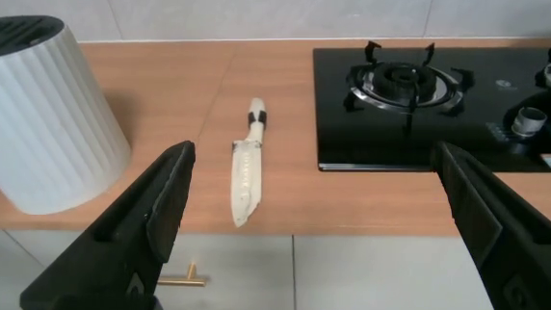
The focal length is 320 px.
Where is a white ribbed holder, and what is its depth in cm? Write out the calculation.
Location: (56, 142)
Edge pixels: (5, 55), (79, 203)
Size in the image = √((79 − 5)² + (203 − 55)²) = 165 px
Actual size ≈ 18.3 cm
Depth = focal length × actual size / size in the image = 320 × 18.3 / 165 = 35.5 cm
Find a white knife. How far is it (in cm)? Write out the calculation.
Location: (247, 147)
Edge pixels: (232, 161), (261, 163)
Size in the image = √((261 − 232)² + (163 − 161)²) = 29 px
Actual size ≈ 3.9 cm
Depth = focal length × actual size / size in the image = 320 × 3.9 / 29 = 43.0 cm
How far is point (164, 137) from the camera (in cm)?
47.8
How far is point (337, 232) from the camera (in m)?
0.364
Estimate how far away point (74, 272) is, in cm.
6.6
